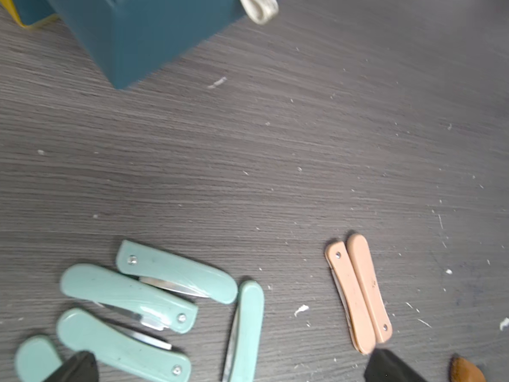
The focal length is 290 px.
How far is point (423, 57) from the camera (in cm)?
41.8
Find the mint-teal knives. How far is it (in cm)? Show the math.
Position in the image: (126, 297)
Edges: (63, 273), (194, 322)
Span in the image = √((194 − 63)² + (322 − 273)²) = 140 px
True span ≈ 9.8 cm
Distance = focal length × true span / span in the image = 290 × 9.8 / 140 = 20.3 cm
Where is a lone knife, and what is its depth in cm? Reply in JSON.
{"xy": [242, 348], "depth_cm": 22.9}
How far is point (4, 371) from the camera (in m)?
0.178
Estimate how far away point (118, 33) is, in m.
0.121
